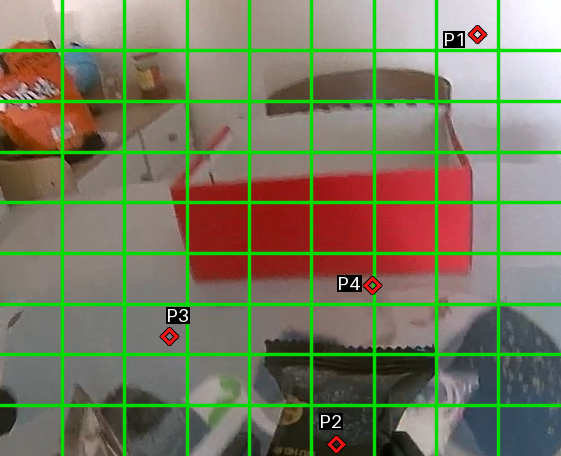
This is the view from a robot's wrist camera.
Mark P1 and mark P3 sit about 1107 millimeters from each other.
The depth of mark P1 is 1210 millimeters.
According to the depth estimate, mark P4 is 492 millimeters from the camera.
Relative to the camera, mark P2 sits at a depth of 125 millimeters.
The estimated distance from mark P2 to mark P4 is 374 millimeters.
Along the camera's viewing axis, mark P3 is 469 millimeters out.
